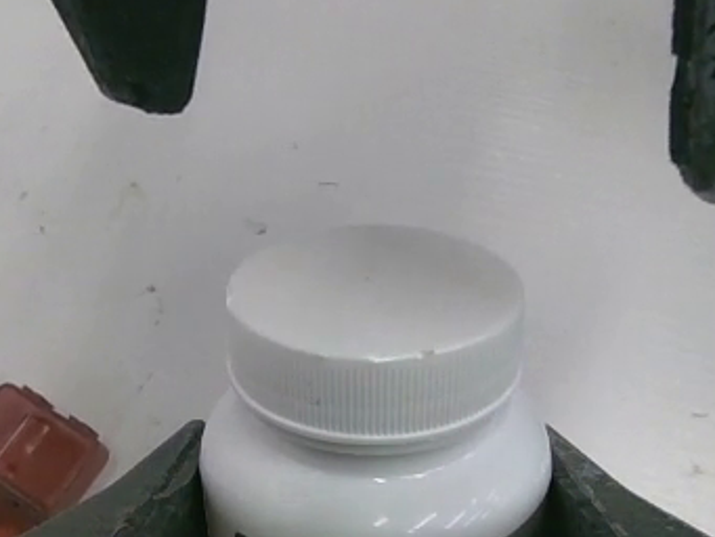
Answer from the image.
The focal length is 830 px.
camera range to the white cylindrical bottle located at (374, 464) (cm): 9.8
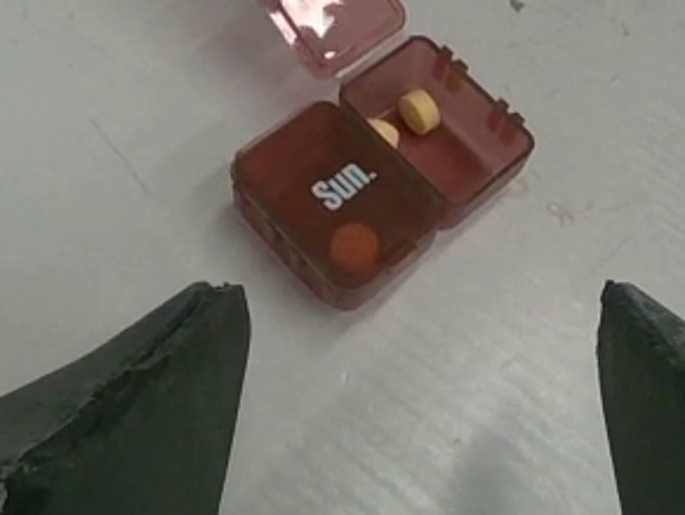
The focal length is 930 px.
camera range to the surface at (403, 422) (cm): 19.4
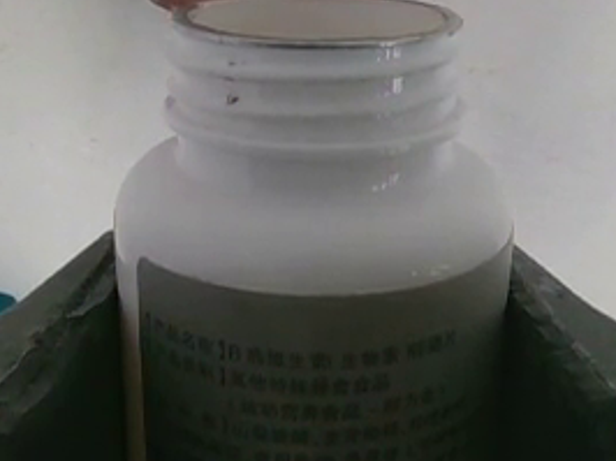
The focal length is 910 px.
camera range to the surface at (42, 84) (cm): 22.3
